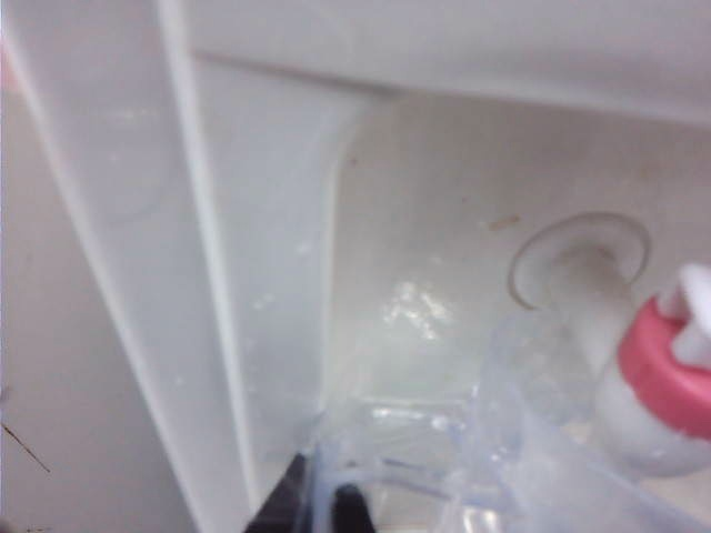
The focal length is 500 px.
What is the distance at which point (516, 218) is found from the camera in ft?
0.394

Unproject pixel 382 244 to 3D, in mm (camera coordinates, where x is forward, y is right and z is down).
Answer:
(122, 4, -6)

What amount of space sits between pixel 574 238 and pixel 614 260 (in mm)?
12

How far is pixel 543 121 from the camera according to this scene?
110 mm

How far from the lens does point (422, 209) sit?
11.8cm

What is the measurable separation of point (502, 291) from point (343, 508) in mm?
71

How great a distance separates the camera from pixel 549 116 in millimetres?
110

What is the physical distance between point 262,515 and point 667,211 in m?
0.110

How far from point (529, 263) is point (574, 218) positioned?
15 millimetres

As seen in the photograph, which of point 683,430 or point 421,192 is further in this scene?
point 421,192

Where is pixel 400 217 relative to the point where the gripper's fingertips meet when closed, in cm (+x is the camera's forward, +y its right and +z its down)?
(2.4, 1.8, -5.0)

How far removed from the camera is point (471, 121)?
0.358 feet

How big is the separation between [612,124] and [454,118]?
0.036m

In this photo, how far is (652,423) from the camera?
81 mm

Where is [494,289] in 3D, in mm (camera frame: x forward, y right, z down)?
(130, 34, 6)

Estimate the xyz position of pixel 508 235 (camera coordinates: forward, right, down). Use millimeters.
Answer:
(122, 35, -8)

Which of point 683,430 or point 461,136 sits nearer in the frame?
point 683,430

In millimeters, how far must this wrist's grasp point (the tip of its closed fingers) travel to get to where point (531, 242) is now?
72

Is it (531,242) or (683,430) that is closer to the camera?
(683,430)

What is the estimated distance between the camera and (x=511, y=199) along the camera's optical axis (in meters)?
0.118

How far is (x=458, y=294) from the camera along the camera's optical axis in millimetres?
130

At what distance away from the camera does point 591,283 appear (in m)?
0.115
